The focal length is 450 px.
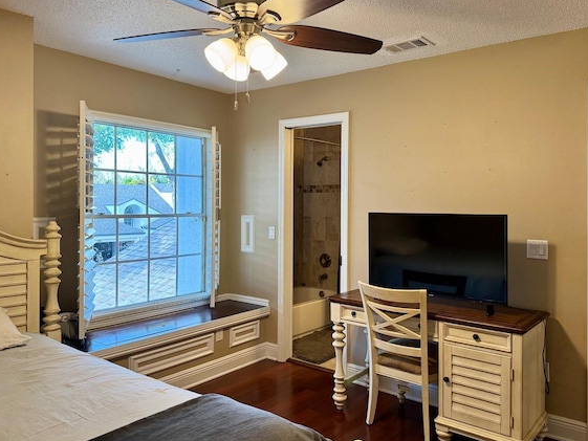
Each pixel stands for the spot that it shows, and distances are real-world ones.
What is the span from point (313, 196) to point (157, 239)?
7.19 ft

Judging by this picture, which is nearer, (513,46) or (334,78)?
(513,46)

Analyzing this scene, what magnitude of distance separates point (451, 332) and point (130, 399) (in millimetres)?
1851

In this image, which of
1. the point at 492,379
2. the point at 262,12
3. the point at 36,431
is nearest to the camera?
the point at 36,431

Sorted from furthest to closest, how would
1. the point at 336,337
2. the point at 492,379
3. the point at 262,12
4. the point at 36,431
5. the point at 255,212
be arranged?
1. the point at 255,212
2. the point at 336,337
3. the point at 492,379
4. the point at 262,12
5. the point at 36,431

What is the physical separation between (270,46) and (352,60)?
161 centimetres

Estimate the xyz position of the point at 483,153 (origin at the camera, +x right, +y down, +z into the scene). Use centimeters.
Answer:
(130, -46, 308)

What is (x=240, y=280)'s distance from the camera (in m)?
4.57

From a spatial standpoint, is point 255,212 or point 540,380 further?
point 255,212

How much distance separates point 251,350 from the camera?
13.8 feet

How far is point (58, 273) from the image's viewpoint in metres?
2.84

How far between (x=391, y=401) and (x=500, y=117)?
219 cm

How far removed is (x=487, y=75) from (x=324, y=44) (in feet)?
5.01

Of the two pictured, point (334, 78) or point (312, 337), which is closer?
point (334, 78)

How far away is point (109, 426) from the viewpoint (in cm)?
151

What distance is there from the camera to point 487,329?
2548 mm

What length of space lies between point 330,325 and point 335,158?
2.02 metres

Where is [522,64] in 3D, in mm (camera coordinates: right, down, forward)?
(1492, -1020, 2917)

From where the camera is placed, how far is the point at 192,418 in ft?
5.02

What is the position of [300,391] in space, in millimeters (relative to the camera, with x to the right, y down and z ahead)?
(51, 1341, 3583)

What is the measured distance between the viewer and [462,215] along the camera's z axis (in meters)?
2.87

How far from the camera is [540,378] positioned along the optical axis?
8.96 ft

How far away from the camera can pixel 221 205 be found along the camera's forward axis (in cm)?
455
